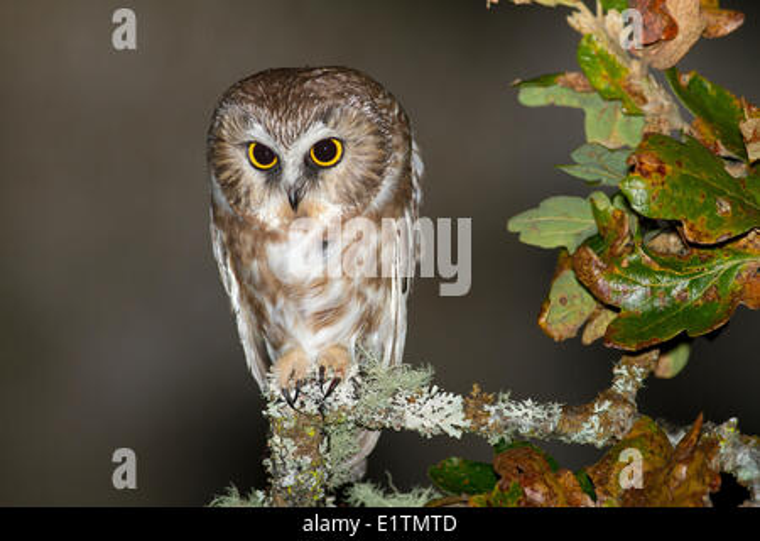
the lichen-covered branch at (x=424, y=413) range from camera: 51 centimeters
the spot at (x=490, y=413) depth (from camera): 50 centimeters
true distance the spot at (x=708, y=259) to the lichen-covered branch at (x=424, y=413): 14 centimeters
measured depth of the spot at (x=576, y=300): 49 centimeters
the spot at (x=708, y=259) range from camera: 44 centimeters
